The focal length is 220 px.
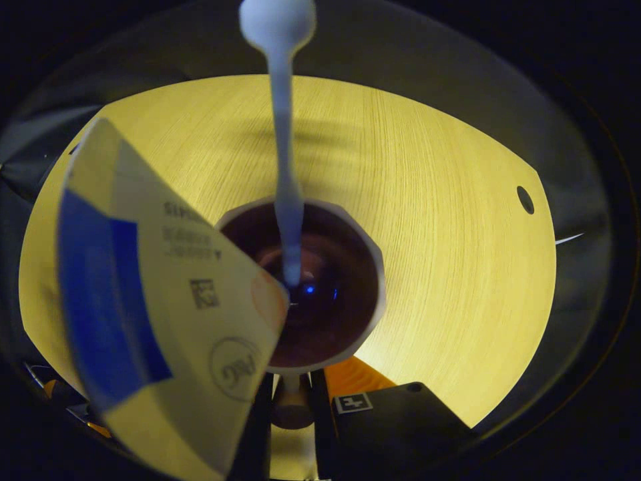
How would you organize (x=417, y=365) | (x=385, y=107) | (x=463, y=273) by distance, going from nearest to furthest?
(x=417, y=365) < (x=463, y=273) < (x=385, y=107)

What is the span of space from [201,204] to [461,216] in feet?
0.897

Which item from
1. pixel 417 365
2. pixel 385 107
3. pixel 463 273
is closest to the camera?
pixel 417 365

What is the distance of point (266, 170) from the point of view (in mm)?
194

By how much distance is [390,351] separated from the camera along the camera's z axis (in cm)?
16.2

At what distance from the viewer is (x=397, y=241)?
0.188 metres

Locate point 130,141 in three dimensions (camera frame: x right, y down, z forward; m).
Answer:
(-0.276, -0.179, 0.193)

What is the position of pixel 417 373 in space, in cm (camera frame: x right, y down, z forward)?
(10.3, 14.5, 15.8)

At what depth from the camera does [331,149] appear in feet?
0.676

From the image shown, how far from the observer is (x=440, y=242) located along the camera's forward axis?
7.57 inches

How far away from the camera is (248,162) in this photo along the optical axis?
0.195 metres

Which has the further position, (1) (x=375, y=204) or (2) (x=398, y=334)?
(1) (x=375, y=204)

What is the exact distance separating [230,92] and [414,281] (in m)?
0.360

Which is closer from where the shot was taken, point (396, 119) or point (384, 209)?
point (384, 209)

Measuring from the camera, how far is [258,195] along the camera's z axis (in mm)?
187

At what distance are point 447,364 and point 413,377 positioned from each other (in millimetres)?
45

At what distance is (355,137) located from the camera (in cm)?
21.4

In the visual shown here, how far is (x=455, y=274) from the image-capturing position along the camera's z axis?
186mm

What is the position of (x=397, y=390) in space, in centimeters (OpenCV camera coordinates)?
(3.9, 7.4, 6.9)

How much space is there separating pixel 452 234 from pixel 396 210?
71 mm

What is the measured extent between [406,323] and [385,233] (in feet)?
0.306

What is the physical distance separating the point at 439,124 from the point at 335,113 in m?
0.165

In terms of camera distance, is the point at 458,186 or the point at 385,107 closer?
the point at 458,186
